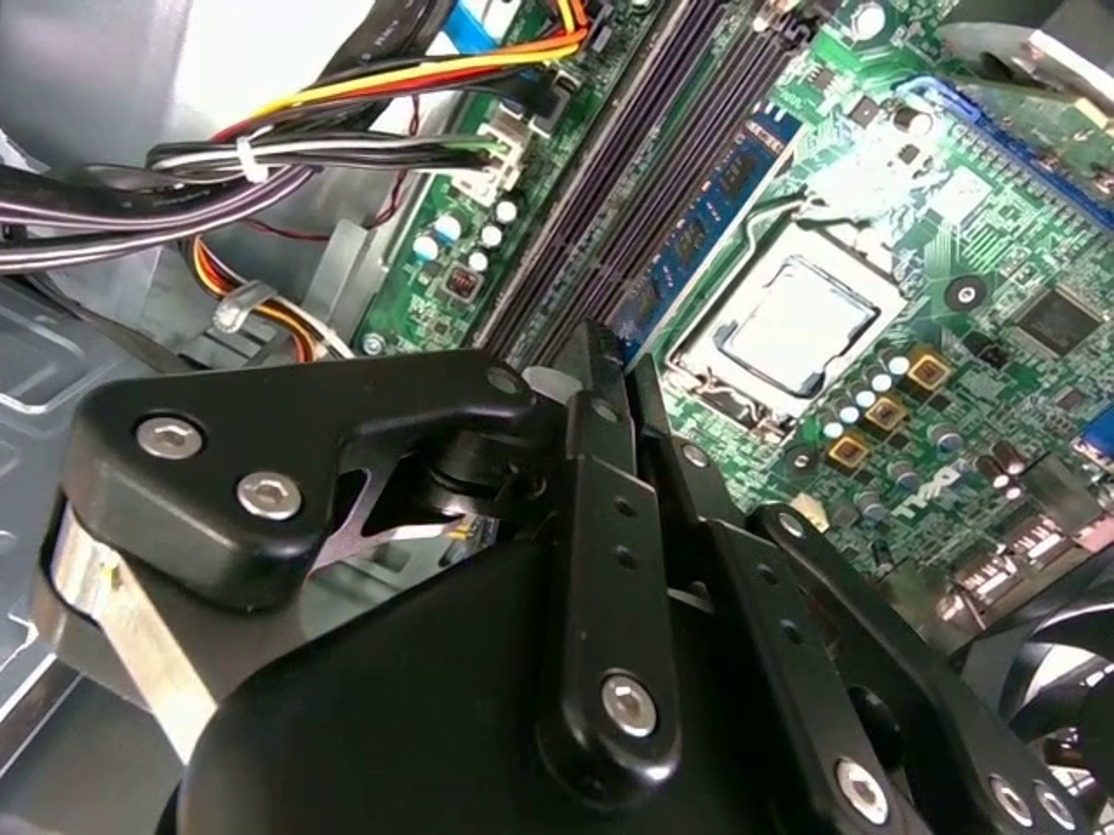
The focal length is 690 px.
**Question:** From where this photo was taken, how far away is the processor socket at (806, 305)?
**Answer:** 8.3 in

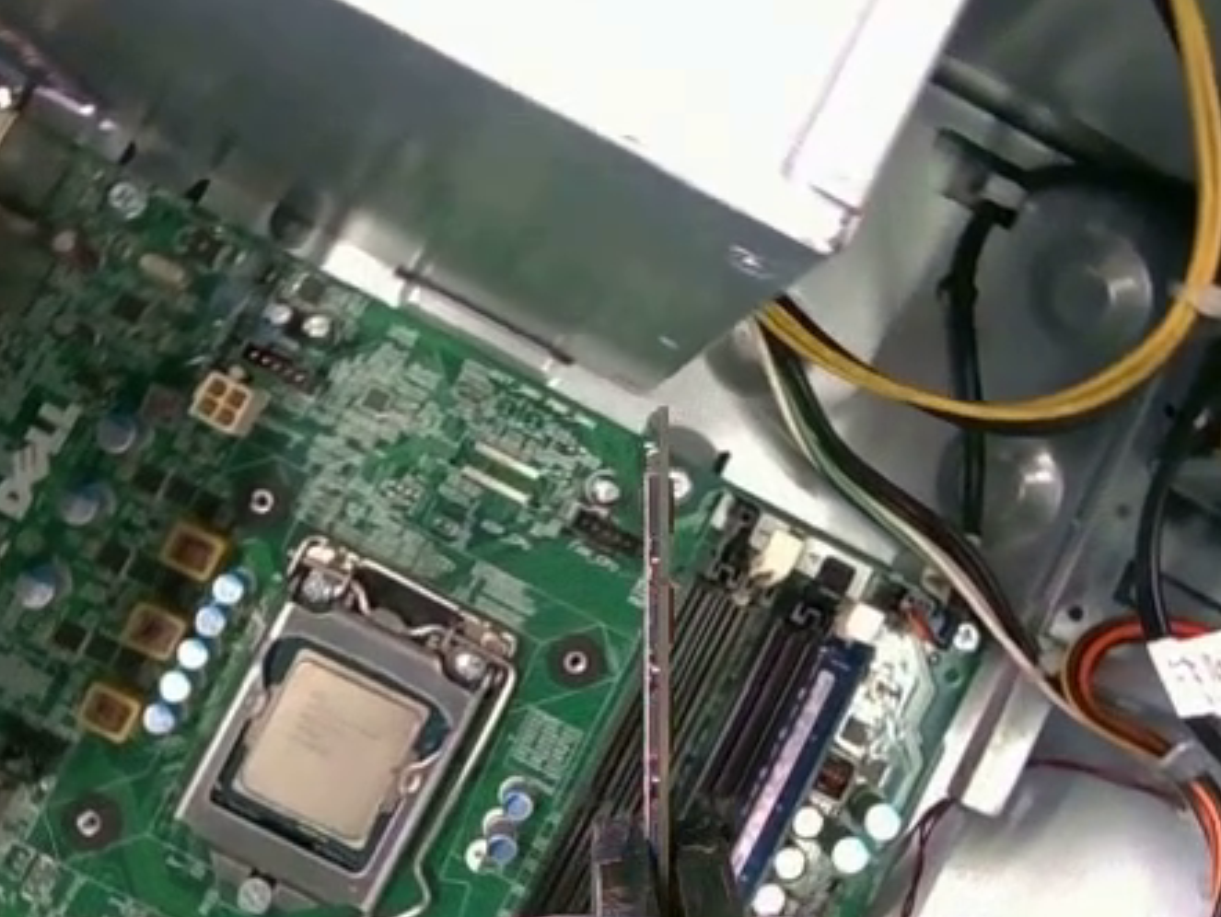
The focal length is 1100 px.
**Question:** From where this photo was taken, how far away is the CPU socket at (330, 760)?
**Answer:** 8.9 in

